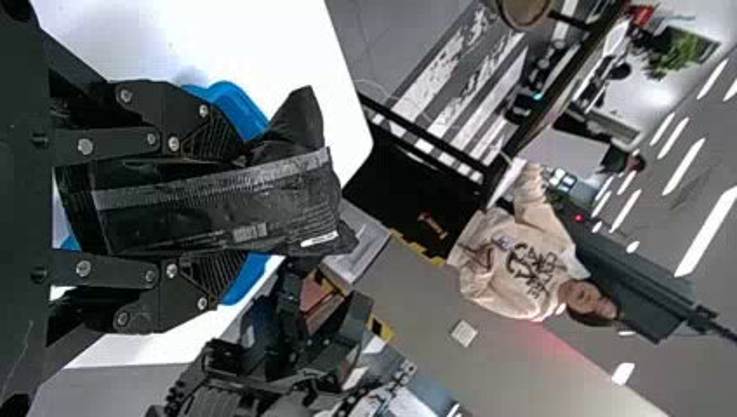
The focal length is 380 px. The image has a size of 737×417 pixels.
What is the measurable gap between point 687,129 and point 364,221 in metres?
7.992

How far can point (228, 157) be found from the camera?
0.502 ft

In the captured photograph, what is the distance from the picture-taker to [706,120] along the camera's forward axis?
6.707 meters

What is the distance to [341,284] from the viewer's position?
2635mm

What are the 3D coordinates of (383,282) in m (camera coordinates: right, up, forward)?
(0.099, -0.524, 2.613)

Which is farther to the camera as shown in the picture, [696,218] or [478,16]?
[696,218]

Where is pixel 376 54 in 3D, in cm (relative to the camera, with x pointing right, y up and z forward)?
(3.8, 80.1, 197.0)

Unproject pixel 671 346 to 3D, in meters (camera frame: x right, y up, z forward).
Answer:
(2.809, -1.299, 3.456)

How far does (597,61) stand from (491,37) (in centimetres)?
169.1

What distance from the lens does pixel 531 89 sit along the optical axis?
5241mm

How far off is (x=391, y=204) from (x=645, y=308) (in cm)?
123.1

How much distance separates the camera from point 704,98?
7639mm

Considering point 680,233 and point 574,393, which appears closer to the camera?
point 574,393

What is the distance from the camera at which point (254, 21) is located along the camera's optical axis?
441mm

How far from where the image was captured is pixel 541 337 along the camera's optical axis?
2287mm

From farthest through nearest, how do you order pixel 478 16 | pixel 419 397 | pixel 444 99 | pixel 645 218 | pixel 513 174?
pixel 419 397, pixel 645 218, pixel 444 99, pixel 478 16, pixel 513 174

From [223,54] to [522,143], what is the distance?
3.786 ft

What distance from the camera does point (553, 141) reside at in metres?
1.382

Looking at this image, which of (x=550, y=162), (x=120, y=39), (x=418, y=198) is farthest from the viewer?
(x=418, y=198)

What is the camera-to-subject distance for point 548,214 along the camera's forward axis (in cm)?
168.1

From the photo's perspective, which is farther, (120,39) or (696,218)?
(696,218)

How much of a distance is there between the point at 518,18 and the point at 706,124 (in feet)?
25.075

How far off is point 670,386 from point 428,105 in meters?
3.253
